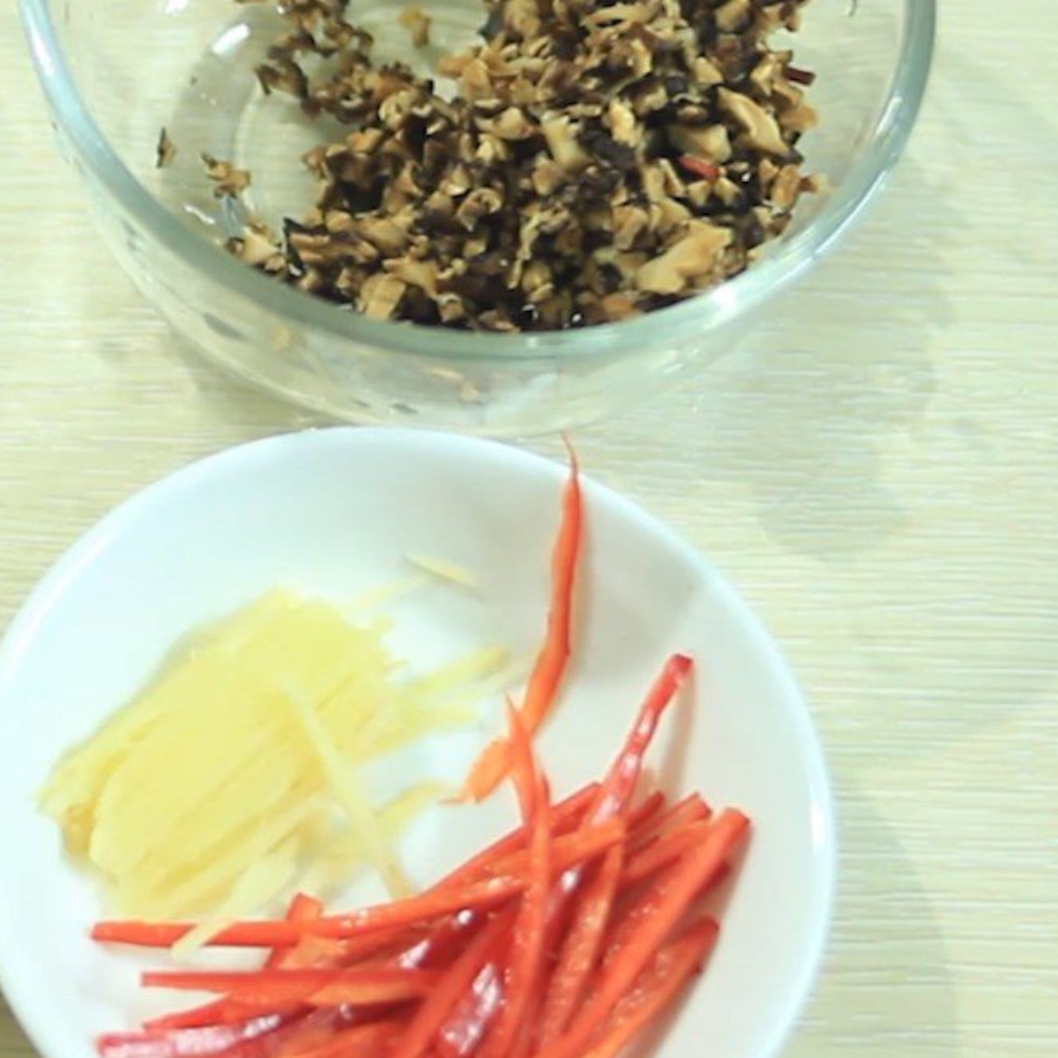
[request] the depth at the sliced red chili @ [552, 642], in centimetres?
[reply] 39.4 centimetres
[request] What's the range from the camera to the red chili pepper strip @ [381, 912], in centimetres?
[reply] 36.5 centimetres
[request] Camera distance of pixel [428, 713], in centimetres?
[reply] 39.5 centimetres
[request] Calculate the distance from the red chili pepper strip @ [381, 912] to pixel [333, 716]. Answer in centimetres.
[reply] 3.1 centimetres
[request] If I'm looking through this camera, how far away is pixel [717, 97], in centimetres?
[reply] 40.9 centimetres
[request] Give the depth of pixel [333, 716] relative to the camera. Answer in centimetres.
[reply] 38.2 centimetres
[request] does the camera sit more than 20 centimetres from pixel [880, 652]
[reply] yes
